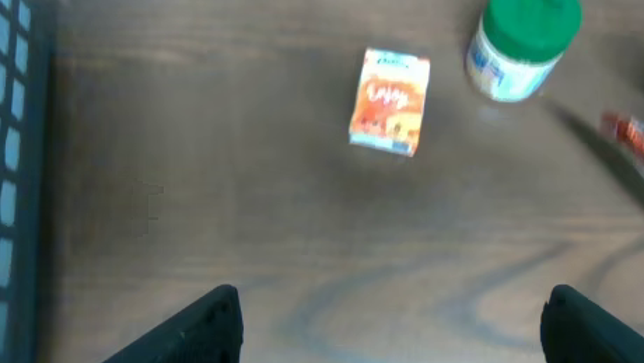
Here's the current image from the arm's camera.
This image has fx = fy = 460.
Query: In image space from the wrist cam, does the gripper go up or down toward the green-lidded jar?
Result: Up.
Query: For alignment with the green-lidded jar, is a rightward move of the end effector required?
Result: Yes.
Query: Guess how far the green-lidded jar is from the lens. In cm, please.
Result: 31.2 centimetres.
